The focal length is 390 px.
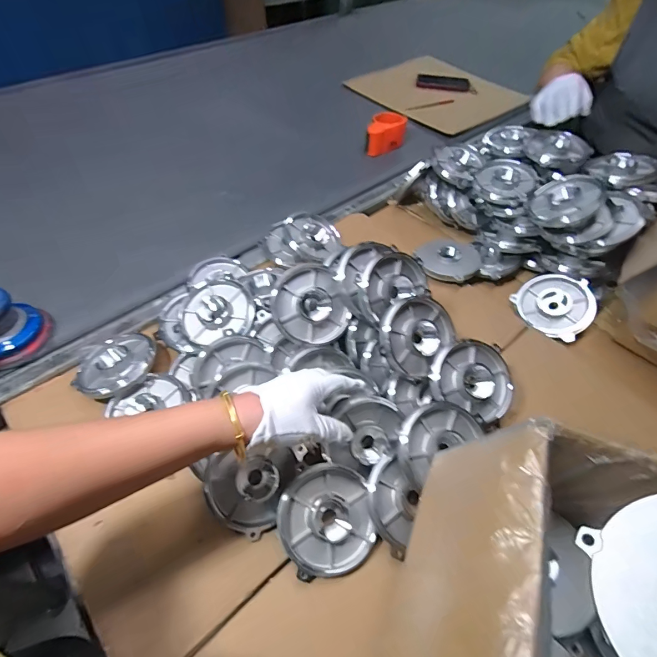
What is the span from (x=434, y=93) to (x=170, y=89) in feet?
3.022

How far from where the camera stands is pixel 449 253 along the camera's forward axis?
72.5cm

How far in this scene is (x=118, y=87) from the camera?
4.230 feet

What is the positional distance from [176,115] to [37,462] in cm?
155.9

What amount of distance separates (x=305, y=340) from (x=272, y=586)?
0.944 ft

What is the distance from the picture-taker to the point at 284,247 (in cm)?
74.0

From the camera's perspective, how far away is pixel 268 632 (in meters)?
0.397

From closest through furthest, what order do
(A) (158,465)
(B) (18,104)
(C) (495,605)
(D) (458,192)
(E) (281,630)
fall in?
(C) (495,605)
(A) (158,465)
(E) (281,630)
(D) (458,192)
(B) (18,104)

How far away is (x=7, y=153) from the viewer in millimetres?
1316

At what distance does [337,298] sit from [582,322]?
419mm

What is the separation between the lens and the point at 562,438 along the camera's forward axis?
1.038 ft

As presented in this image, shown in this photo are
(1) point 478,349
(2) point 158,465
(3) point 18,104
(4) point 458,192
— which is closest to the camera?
(2) point 158,465

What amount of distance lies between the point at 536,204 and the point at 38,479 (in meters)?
0.790

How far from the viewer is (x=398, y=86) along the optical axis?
1294mm

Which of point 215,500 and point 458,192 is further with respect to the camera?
point 458,192

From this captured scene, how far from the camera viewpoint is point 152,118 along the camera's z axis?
1469 millimetres

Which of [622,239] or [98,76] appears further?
[98,76]

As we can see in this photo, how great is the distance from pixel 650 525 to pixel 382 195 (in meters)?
0.791

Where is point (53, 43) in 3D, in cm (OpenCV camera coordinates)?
(-71.7, -74.5, 101.8)

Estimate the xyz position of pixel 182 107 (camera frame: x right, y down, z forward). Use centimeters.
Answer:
(-54.9, -83.3, 146.9)

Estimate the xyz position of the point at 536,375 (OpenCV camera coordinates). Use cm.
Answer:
(31.9, 7.3, 59.8)

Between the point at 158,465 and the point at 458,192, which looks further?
the point at 458,192

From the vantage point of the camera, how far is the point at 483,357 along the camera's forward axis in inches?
20.57
